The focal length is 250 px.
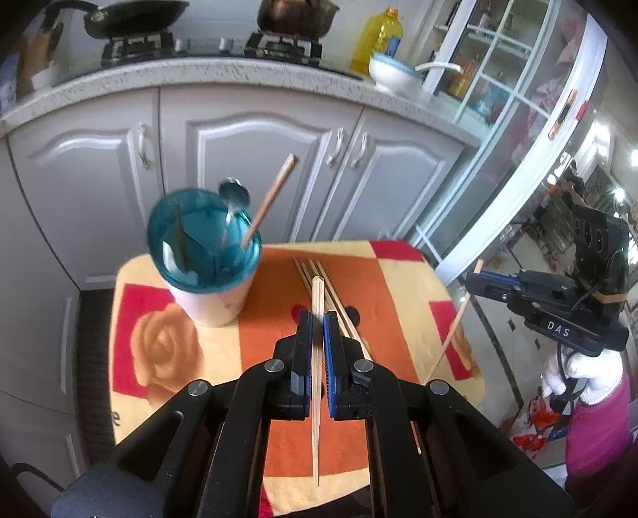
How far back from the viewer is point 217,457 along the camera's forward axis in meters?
0.039

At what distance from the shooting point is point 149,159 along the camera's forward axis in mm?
404

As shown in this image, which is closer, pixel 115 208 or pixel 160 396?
pixel 160 396

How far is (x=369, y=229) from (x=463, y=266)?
0.383 meters

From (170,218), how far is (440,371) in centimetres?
44.9

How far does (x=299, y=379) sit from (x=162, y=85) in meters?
0.501

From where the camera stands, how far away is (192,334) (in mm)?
281

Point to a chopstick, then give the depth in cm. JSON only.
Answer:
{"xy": [271, 199], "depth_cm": 23.9}

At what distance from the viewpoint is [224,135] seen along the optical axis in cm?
44.1

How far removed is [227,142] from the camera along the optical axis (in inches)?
18.00

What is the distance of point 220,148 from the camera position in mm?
460

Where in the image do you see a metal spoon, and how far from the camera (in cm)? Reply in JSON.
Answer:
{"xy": [234, 191], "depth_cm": 24.6}

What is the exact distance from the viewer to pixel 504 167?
0.703 meters

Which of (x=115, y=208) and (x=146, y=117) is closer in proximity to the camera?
(x=146, y=117)

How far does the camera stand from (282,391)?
7.1 cm

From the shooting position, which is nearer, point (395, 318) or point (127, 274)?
point (127, 274)

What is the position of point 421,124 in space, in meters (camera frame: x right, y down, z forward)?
(0.290, -0.373, 0.552)

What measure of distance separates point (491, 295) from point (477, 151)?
759 millimetres

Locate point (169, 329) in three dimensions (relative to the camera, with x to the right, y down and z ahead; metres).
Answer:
(-0.192, 0.091, 0.274)
